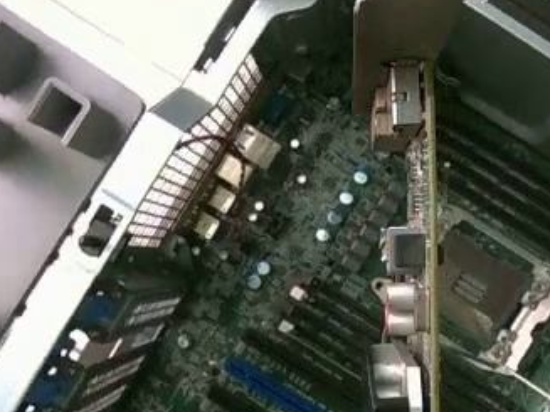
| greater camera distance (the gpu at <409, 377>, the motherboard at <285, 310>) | motherboard |
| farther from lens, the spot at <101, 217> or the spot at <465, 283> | spot at <465, 283> |
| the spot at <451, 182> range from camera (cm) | 39.5 |
